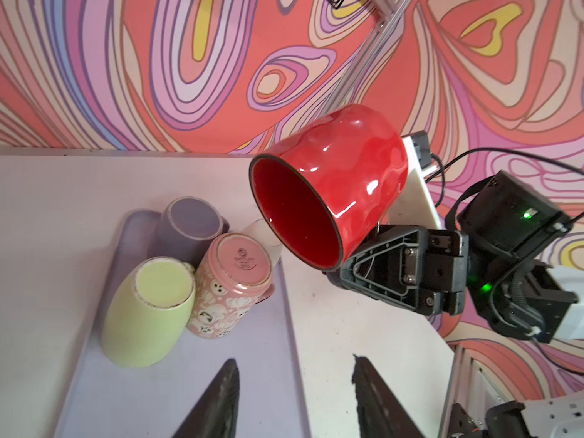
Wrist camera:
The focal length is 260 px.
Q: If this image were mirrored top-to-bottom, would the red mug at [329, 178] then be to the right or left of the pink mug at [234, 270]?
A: Right
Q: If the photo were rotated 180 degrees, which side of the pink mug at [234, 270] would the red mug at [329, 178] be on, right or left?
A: Left
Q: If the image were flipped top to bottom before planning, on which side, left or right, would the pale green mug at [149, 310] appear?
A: Left
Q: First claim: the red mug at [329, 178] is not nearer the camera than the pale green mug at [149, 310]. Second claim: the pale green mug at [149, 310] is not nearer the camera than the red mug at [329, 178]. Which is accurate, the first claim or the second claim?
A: The second claim
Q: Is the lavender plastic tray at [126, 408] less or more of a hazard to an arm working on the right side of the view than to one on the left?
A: Less
